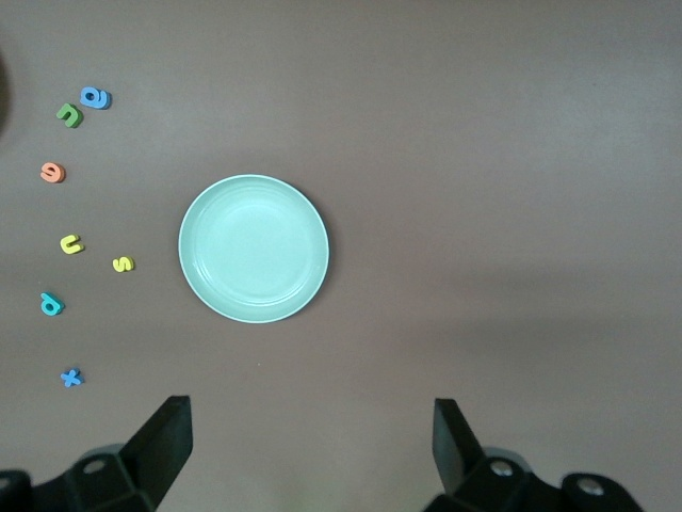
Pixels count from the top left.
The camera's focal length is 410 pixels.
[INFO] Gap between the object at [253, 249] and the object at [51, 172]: 175 mm
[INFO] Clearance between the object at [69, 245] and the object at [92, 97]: 172 mm
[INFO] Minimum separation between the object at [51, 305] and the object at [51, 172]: 156 mm
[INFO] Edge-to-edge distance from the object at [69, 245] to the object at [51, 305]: 66 mm
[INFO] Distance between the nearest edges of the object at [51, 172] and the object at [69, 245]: 72 mm
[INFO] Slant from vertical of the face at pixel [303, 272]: 69 deg
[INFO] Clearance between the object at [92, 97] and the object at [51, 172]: 87 mm
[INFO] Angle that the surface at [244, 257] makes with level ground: 1 deg
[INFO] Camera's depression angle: 79 deg
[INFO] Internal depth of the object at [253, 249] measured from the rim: 20 mm
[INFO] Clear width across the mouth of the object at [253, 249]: 188 mm
